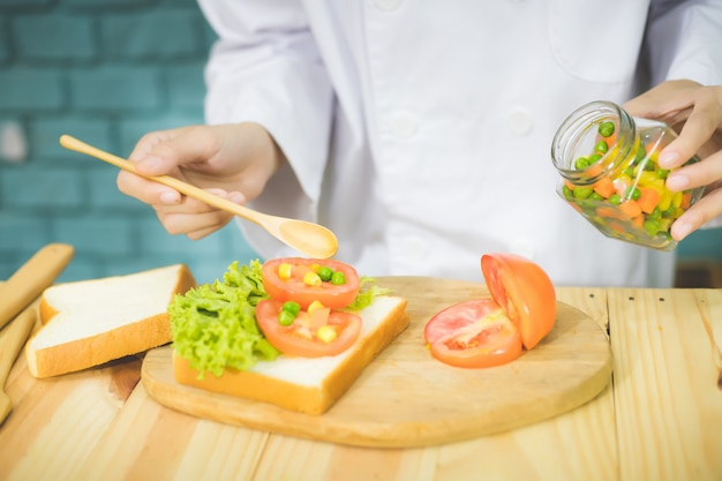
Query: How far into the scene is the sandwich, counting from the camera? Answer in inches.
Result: about 30.4 inches
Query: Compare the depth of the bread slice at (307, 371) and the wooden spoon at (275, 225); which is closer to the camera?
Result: the bread slice
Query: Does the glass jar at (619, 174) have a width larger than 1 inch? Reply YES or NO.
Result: YES
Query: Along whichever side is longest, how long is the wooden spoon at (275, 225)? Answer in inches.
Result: about 7.9 inches
